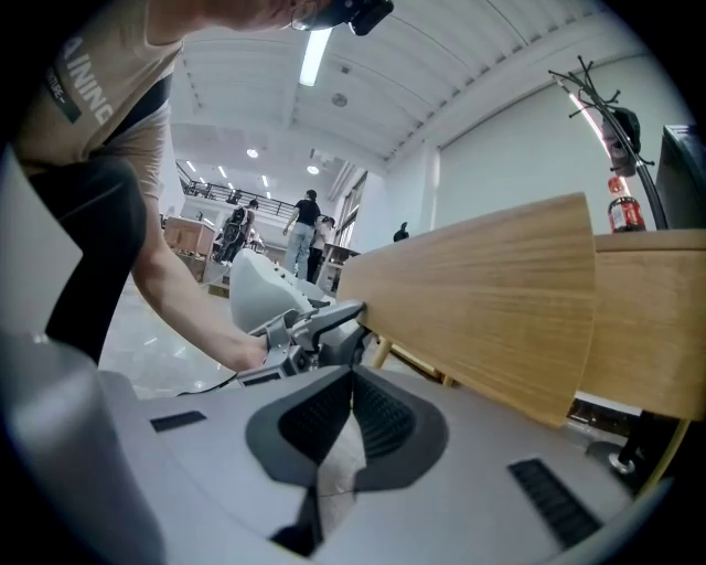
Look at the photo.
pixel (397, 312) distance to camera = 7.6 inches
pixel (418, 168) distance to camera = 78.6 inches
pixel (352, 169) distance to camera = 216.4 inches
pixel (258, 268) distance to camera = 26.3 inches
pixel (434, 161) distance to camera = 74.5 inches
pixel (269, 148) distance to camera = 194.4 inches
